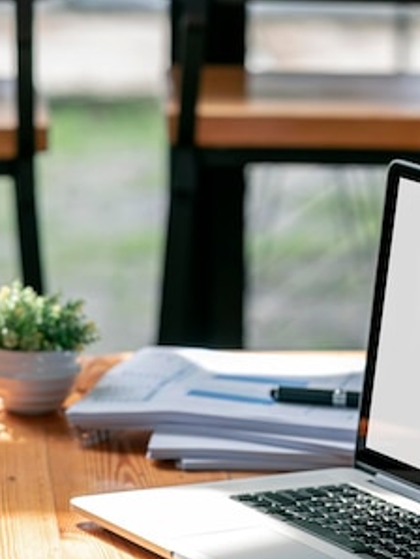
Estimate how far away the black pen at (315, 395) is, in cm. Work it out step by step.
Edge pixels: (270, 393), (359, 400)
Actual size across the line of sight ~ 7.4 cm
Size in pixels = sqrt((359 - 270)**2 + (400 - 393)**2) = 89 px
Focal length ~ 3310 px
Distance = focal length * actual size / size in pixels = 3310 * 7.4 / 89 = 275.2 cm
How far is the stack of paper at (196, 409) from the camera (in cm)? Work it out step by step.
Edge pixels: (67, 410), (357, 420)
Actual size across the line of sight ~ 23.4 cm
Size in pixels = sqrt((357 - 67)**2 + (420 - 410)**2) = 290 px
Distance = focal length * actual size / size in pixels = 3310 * 23.4 / 290 = 267.1 cm
